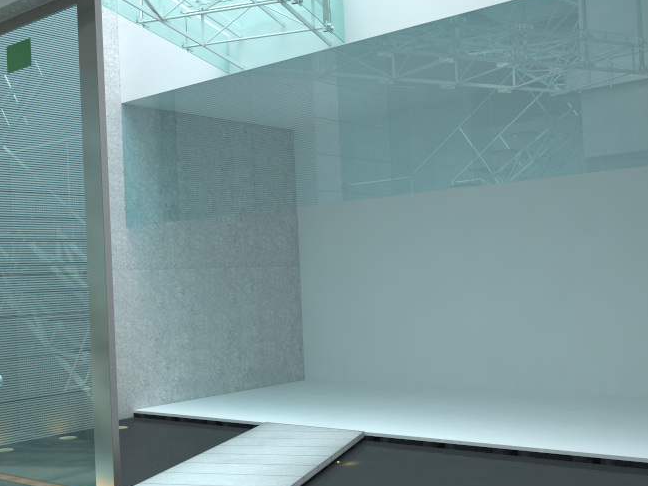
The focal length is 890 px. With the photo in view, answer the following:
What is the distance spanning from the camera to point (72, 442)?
9.74 feet

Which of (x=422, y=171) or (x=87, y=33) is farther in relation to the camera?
(x=422, y=171)

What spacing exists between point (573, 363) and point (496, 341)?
0.72 metres

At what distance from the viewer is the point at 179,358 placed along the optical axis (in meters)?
7.96

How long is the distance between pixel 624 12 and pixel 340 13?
75.0 inches

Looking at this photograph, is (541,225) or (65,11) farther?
(541,225)

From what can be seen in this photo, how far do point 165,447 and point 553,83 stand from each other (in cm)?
344

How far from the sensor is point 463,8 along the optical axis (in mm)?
5547

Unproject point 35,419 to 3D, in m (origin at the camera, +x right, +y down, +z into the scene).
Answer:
(-1.03, 0.63, 3.11)

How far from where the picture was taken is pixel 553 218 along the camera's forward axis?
761 cm

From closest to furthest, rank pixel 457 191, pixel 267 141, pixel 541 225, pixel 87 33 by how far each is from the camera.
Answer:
1. pixel 87 33
2. pixel 267 141
3. pixel 541 225
4. pixel 457 191

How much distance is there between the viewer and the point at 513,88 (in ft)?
17.5

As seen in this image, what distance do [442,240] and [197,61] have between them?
9.29 ft

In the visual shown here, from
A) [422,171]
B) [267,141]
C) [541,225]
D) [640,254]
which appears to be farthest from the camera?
[541,225]

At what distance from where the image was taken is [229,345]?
8.47 meters

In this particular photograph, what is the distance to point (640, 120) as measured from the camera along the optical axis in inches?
192

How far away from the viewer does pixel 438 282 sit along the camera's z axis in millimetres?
8307

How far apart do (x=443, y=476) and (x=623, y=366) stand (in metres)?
3.00

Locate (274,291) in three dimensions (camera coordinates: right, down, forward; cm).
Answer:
(-51, 50, 903)

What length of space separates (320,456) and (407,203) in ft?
12.5

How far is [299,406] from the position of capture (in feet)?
24.1

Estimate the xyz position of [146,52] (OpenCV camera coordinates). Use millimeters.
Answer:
(-1491, -1598, 7419)

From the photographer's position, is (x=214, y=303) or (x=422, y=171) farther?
(x=214, y=303)
